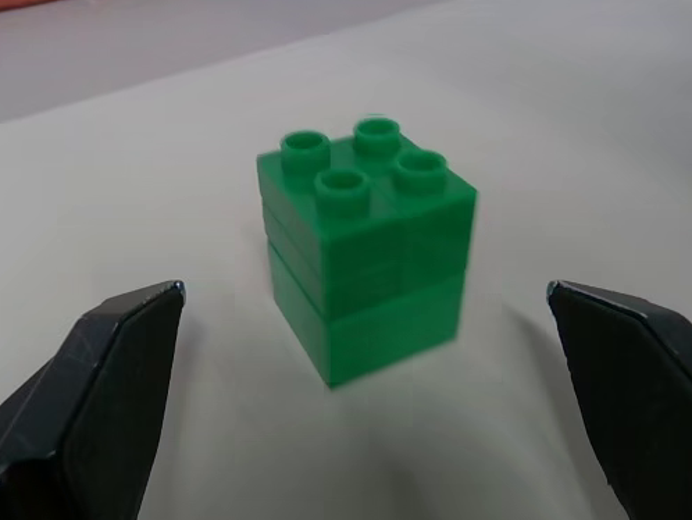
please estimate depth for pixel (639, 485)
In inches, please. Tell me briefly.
In camera coordinates, pixel (639, 485) has a depth of 3 in.

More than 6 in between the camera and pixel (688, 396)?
Nope

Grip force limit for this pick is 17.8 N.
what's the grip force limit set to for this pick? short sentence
The grip force limit is 17.8 N.

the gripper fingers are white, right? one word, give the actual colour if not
Black

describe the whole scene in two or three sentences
A green studded toy block, with a seam around its sides, stands on a plain white surface. Two black gripper fingers reach in from the left and right edges with the block between them. A bit of something reddish shows in the top left corner.

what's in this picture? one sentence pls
A green toy block with studs on top sits on a white surface between two black gripper fingers.

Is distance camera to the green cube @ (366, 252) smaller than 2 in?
Nope

